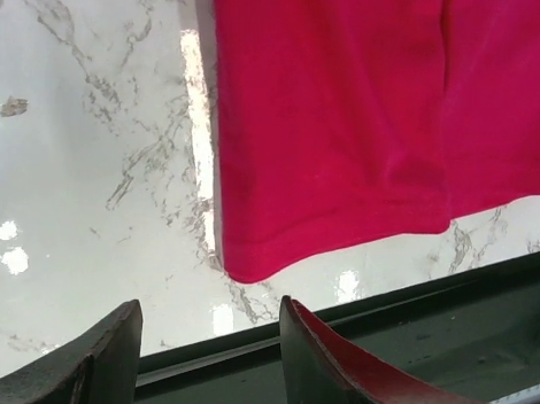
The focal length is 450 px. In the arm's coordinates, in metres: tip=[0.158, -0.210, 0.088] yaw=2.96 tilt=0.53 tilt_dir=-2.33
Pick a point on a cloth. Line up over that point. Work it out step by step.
Cloth: at (399, 105)
Where the gripper would land: (159, 228)
Error right in the image: about 0.113 m
Error up in the image: about 0.054 m
Image right, in the arm's axes = (cos(yaw), sin(yaw)) = (cos(2.96), sin(2.96)) = (-0.984, 0.181)
Image up, in the arm's axes = (-sin(yaw), cos(yaw)) = (-0.181, -0.984)
Move = error right * image right + error up * image up = 0.113 * (-0.984, 0.181) + 0.054 * (-0.181, -0.984) = (-0.121, -0.033) m
New position = tip + move = (0.158, -0.210) + (-0.121, -0.033) = (0.037, -0.243) m
Distance to move = sqrt((-0.121)^2 + (-0.033)^2) = 0.125 m
Already lined up (within 0.02 m)? 0.125 >= 0.02, so no
